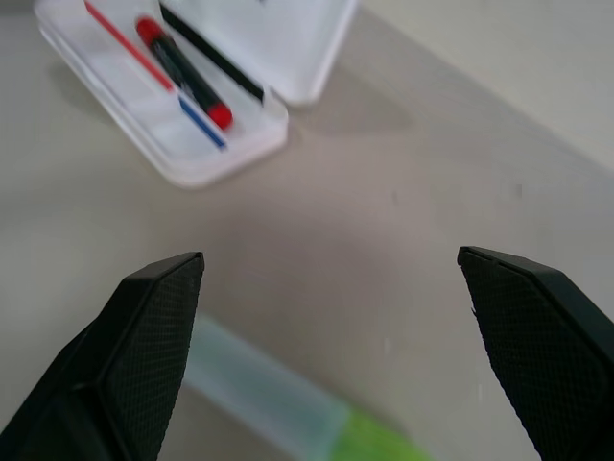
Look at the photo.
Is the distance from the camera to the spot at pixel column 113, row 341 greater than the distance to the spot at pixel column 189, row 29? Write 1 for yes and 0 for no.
0
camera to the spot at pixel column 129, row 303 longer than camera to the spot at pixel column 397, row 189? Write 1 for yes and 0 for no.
0
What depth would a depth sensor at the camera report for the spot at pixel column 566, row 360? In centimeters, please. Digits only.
6.3
